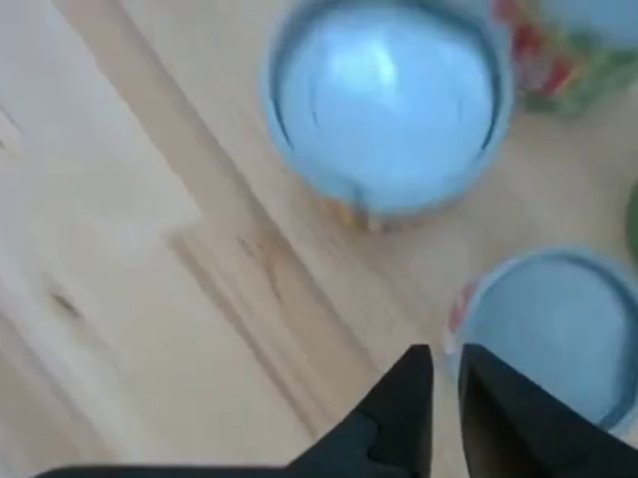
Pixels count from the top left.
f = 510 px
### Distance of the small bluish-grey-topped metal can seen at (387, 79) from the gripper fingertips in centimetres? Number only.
7.6

